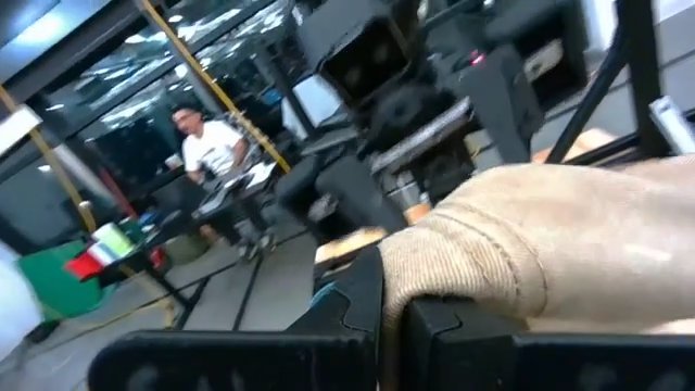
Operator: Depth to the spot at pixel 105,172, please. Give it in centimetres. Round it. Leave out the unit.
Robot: 358
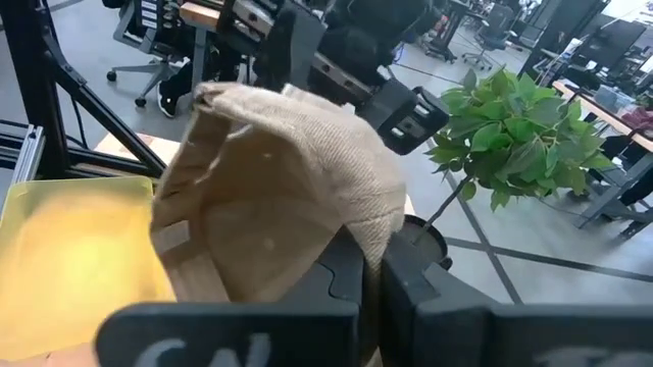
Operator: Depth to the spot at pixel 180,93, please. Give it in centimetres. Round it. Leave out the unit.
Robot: 222
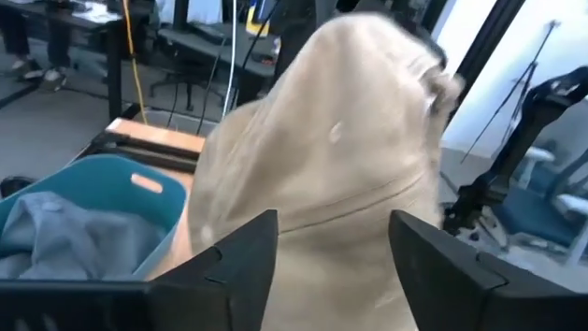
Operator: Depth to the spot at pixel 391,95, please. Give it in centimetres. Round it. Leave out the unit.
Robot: 12
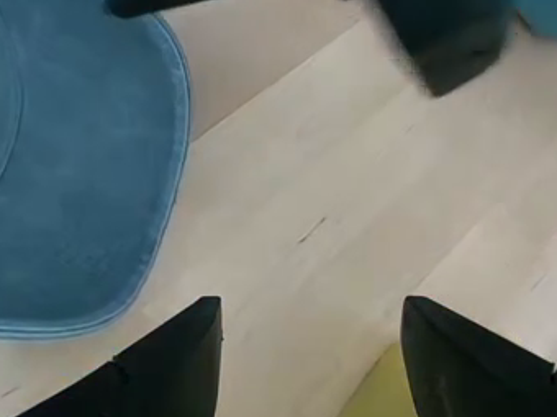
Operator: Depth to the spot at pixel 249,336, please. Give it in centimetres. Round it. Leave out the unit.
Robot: 26
